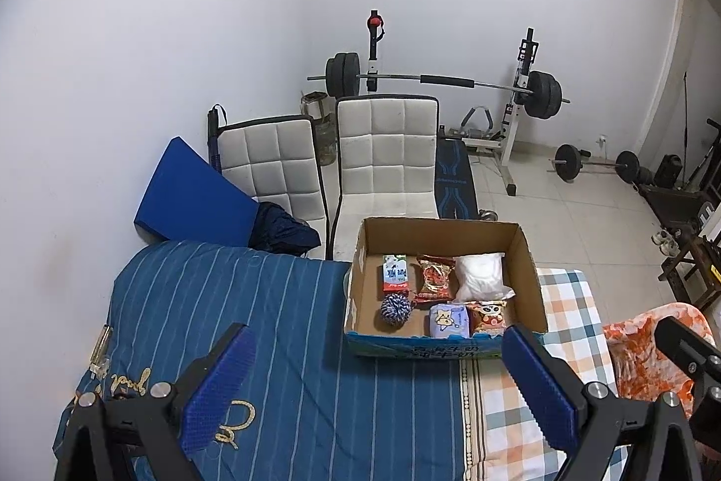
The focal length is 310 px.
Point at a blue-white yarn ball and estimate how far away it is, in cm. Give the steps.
Pixel: (394, 308)
Edges: (389, 325), (402, 292)
Size in the image = √((402 − 389)² + (325 − 292)²) = 35 px
Physical size ≈ 6.4 cm
Depth = focal length × physical size / size in the image = 310 × 6.4 / 35 = 56.7 cm
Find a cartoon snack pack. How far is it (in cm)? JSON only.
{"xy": [489, 316], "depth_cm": 50.9}
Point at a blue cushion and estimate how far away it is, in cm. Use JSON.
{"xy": [186, 196], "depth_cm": 76.6}
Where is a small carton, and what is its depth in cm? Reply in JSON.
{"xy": [394, 272], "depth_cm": 60.1}
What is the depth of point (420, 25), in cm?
160.1
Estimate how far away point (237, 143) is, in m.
0.992
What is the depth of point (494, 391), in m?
0.473
